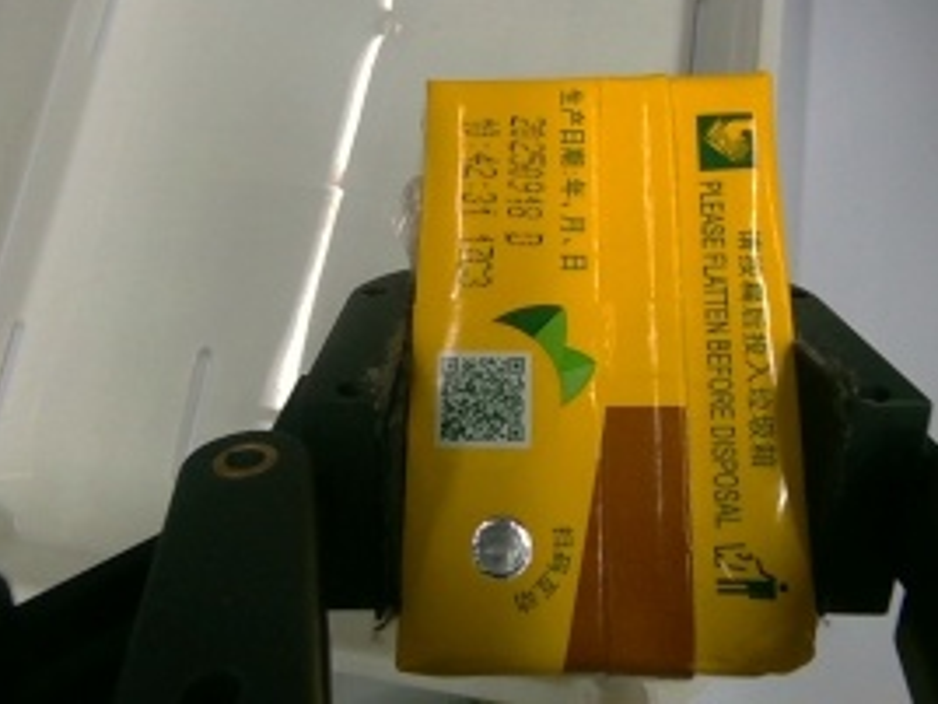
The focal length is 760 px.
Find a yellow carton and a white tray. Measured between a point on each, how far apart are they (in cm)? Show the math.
Yellow carton: pixel (607, 555), depth ≈ 7.8 cm
White tray: pixel (152, 169), depth ≈ 21.6 cm
Offset in the image plane ≈ 12.7 cm
Depth offset = 21.6 - 7.8 = 13.8 cm
Total distance = √(offset in the image plane² + depth offset²) = √(12.7² + 13.8²) = 18.8 cm
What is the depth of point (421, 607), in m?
0.078
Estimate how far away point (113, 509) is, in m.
0.193
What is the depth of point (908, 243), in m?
0.193
